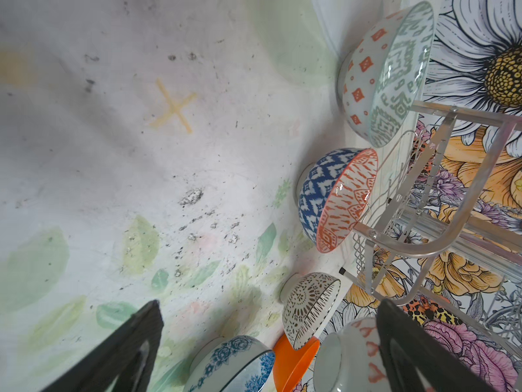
Measured at the fingertips, my distance to the blue lattice bowl at pixel (323,185) is 13.2cm.
